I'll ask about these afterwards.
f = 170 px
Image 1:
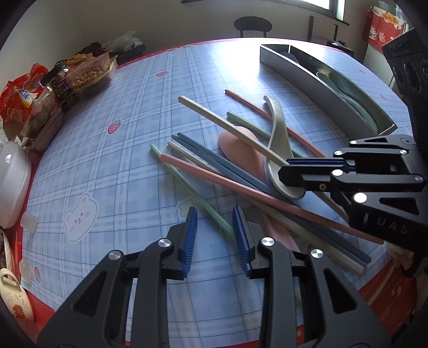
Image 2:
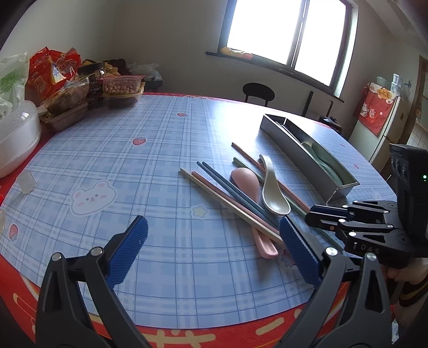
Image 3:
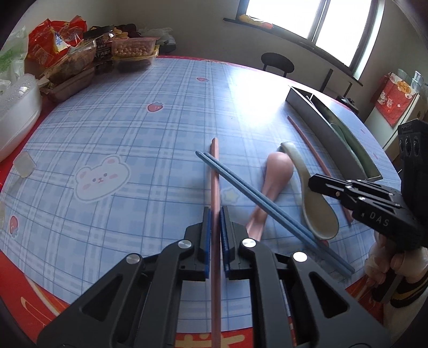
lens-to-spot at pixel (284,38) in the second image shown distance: 1038 millimetres
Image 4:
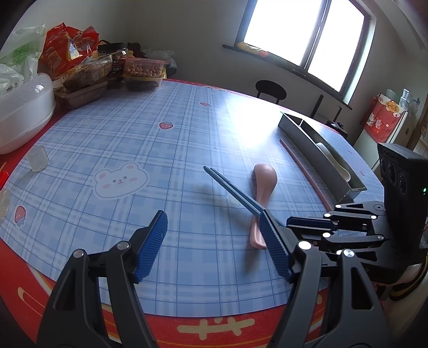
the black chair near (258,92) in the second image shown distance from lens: 1088 millimetres
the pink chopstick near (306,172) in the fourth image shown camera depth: 272 millimetres
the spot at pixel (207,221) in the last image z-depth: 160 millimetres
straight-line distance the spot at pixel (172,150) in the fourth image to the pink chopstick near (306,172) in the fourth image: 235 millimetres
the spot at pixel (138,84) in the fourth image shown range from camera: 357 millimetres
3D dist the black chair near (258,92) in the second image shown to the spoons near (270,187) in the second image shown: 1092 millimetres
